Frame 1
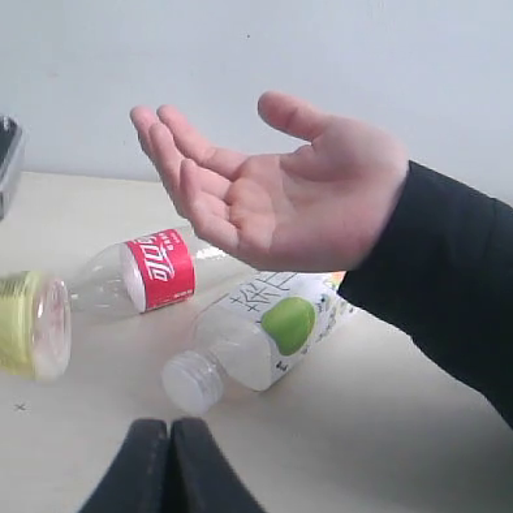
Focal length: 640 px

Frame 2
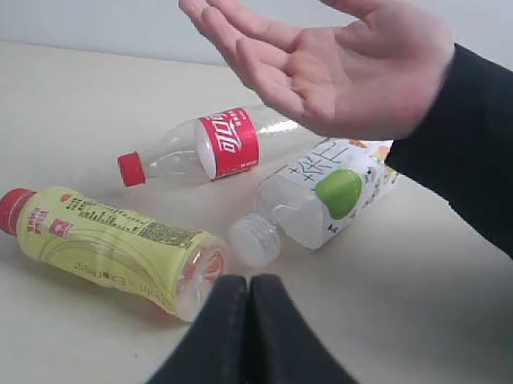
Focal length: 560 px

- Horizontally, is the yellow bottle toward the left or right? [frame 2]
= left
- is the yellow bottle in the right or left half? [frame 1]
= left
